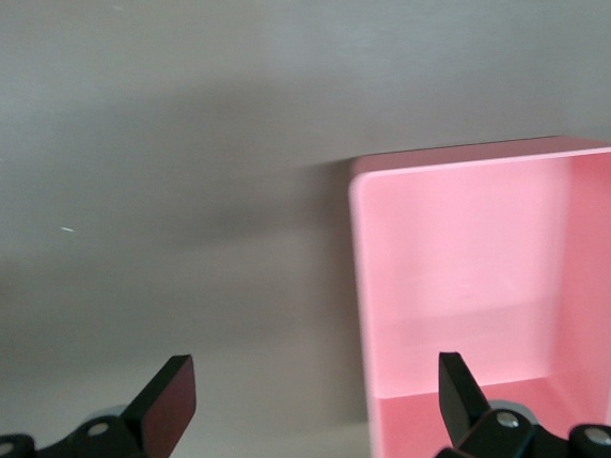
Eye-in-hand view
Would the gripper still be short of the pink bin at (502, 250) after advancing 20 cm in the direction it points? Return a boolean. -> true
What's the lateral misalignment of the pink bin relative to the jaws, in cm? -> Roughly 18.5 cm right.
